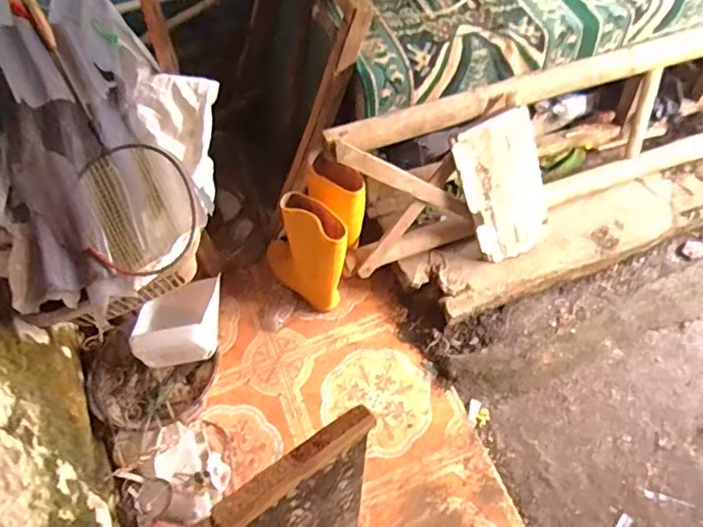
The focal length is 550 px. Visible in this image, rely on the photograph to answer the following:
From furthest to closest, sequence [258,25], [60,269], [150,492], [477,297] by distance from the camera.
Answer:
[258,25] → [477,297] → [150,492] → [60,269]

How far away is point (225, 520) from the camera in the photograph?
0.490 metres

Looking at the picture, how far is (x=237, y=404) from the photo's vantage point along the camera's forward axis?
4.711 feet

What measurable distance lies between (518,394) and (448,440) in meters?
0.229

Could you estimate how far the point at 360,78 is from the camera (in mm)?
1233

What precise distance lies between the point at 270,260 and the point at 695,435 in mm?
1196

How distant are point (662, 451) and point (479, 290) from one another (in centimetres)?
59.5

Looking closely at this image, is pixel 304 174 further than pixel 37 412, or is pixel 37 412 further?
pixel 304 174

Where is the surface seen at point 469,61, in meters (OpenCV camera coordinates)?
(0.271, -0.465, 1.270)

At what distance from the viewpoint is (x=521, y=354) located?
145.8 centimetres

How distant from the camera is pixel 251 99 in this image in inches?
66.27

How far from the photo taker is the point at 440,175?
133.6 cm

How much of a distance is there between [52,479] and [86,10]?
901 mm

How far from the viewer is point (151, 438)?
3.989ft

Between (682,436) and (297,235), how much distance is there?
3.608 feet

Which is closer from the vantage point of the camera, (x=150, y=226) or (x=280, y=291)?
(x=150, y=226)

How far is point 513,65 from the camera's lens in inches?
50.84

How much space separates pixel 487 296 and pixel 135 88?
0.986 meters

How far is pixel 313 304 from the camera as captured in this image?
1546 millimetres

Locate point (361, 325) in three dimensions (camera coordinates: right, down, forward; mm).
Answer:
(27, 173, 1550)

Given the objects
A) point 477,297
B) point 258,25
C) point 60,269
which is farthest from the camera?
point 258,25

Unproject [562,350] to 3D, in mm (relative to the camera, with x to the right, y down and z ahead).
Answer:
(565, 232, 1474)

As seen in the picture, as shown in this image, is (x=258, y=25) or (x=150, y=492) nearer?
(x=150, y=492)
